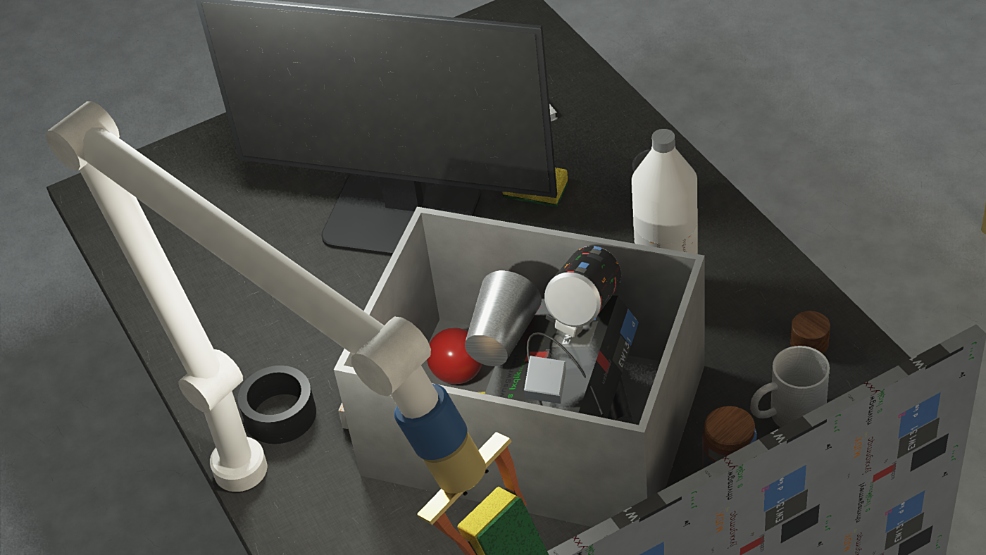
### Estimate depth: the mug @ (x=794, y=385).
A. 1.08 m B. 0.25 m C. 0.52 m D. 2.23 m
D

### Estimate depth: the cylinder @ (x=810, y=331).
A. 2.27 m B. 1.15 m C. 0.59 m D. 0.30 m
A

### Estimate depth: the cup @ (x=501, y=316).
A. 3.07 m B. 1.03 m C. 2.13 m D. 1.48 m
C

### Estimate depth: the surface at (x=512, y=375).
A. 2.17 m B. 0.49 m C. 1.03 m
A

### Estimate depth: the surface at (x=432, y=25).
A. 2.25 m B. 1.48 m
A

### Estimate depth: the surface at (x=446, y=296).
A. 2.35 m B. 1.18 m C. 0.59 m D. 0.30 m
A

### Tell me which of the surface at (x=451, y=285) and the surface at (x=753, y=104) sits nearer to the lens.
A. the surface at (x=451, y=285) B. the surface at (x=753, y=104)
A

